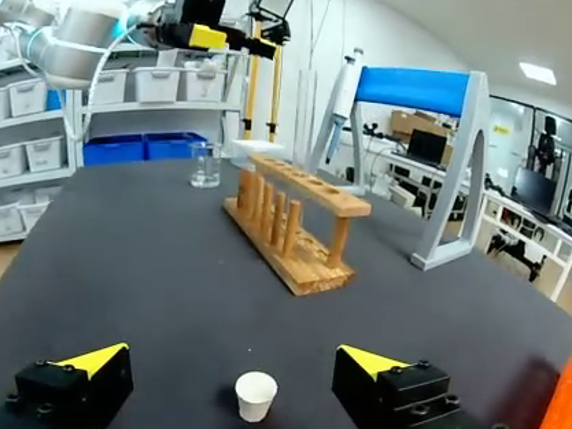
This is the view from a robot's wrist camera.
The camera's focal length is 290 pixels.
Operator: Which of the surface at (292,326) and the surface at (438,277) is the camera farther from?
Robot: the surface at (438,277)
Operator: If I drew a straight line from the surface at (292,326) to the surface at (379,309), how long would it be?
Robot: 90 millimeters
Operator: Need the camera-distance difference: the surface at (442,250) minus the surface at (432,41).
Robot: -3009 millimeters
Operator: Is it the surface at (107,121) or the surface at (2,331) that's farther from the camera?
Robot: the surface at (107,121)
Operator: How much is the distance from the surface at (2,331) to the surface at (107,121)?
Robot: 2351 millimeters
